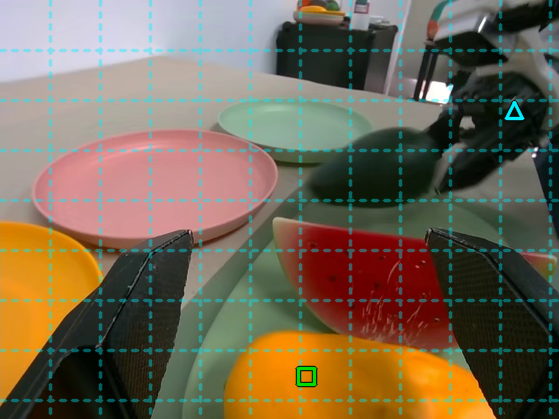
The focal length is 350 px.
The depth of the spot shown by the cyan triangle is 0.216 m.
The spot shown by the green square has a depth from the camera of 0.111 m.
